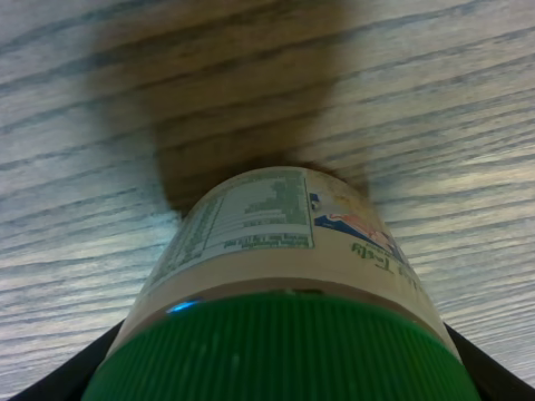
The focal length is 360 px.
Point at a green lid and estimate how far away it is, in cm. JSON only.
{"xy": [274, 345], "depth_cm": 5.1}
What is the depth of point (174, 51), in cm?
8.5
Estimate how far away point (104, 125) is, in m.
0.093
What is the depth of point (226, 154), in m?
0.102
